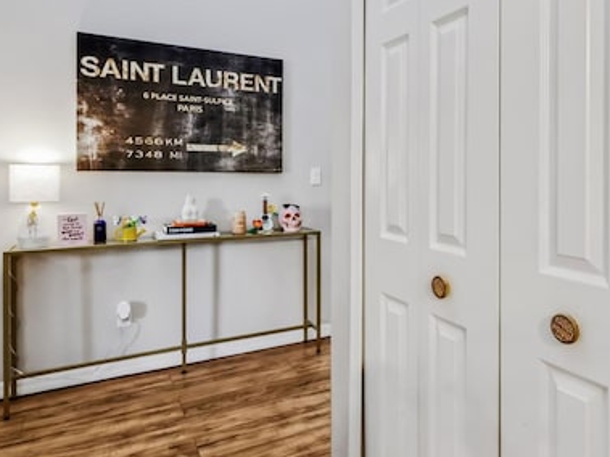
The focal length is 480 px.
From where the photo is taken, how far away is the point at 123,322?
3005 millimetres

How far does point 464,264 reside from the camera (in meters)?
1.14

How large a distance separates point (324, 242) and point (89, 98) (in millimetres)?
1704

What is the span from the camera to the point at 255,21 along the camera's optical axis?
314cm

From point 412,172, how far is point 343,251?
49cm

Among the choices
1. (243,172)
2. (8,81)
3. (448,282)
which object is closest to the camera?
(448,282)

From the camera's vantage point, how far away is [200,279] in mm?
3197

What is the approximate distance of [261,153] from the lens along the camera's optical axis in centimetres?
320

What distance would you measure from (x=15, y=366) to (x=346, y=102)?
92.5 inches

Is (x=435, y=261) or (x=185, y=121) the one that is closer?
(x=435, y=261)

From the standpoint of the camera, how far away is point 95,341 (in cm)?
300

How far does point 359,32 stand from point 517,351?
1.07m

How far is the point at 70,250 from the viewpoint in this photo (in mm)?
2663

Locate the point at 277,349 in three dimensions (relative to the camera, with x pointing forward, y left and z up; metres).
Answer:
(3.37, 0.16, -0.80)

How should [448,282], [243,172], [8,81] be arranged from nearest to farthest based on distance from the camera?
[448,282] → [8,81] → [243,172]

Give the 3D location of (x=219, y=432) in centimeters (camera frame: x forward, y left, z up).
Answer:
(235, 36, -91)

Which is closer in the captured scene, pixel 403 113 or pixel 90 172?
pixel 403 113

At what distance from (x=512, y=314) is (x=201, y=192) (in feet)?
7.93

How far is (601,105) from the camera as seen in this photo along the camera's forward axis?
2.51 ft

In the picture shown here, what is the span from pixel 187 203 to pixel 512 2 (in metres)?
2.38

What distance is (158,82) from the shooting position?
2.93m

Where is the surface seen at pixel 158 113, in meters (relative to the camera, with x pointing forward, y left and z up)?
(2.95, 0.85, 0.69)

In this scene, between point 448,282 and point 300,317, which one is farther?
point 300,317
